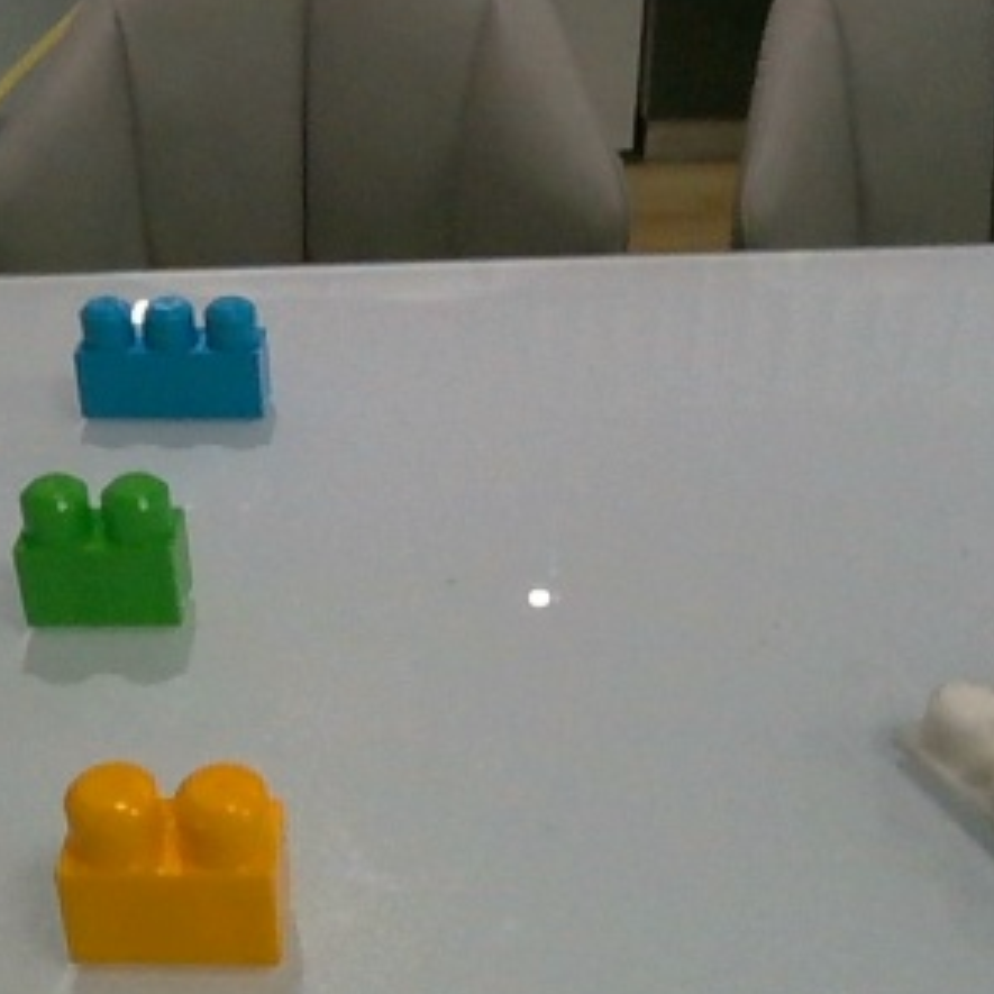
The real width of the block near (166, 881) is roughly 66 millimetres.
